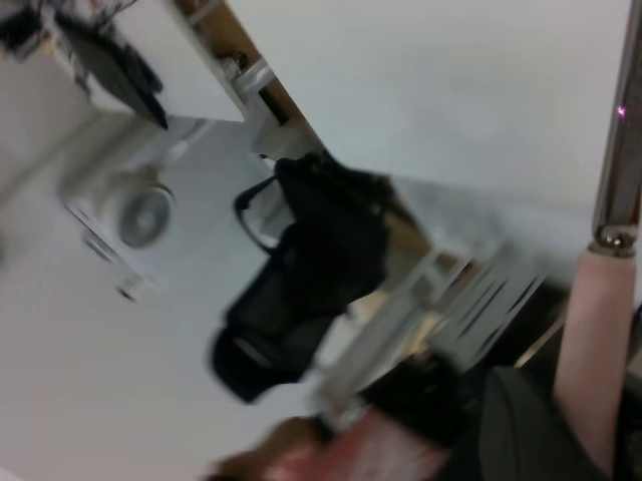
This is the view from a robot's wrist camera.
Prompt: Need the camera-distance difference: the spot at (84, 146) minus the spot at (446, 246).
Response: approximately 162 cm

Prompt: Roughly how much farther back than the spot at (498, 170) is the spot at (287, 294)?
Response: approximately 238 cm

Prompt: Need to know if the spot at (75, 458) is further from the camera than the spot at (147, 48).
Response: yes

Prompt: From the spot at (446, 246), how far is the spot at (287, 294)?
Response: approximately 136 cm

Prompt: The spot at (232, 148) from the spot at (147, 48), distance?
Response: approximately 214 cm

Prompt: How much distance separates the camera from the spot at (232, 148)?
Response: approximately 353 cm

